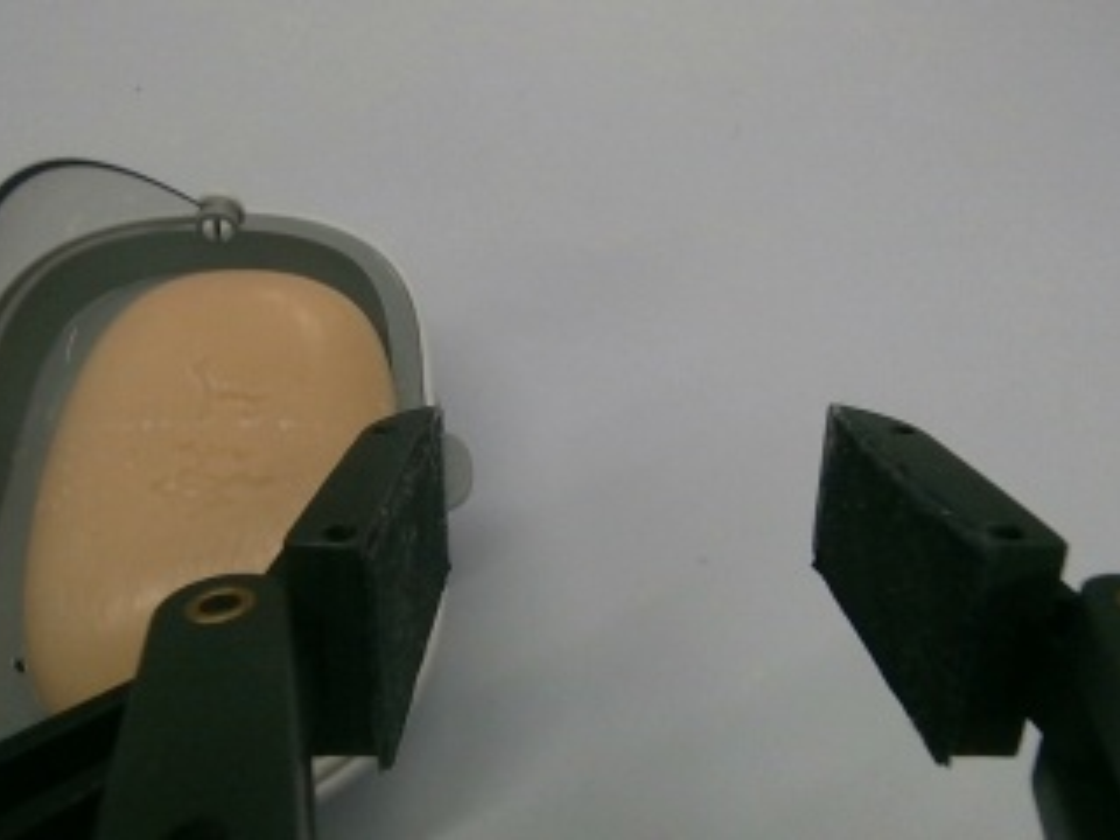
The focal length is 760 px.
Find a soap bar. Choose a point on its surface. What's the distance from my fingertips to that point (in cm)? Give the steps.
Where the fingertips would meet: at (618, 470), depth ≈ 11.4 cm
Soap bar: at (236, 376), depth ≈ 15.1 cm
Ahead = object depth - fingertip depth = 15.1 - 11.4 = 3.7 cm
Right of the fingertips ≈ -7.3 cm
Down from the fingertips ≈ -1.6 cm
Total distance = sqrt(ahead^2 + right^2 + down^2) = sqrt(3.7^2 + (-7.3)^2 + (-1.6)^2) = 8.3 cm
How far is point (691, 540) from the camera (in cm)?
18.5
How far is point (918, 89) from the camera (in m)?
0.292
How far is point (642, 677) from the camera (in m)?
0.167
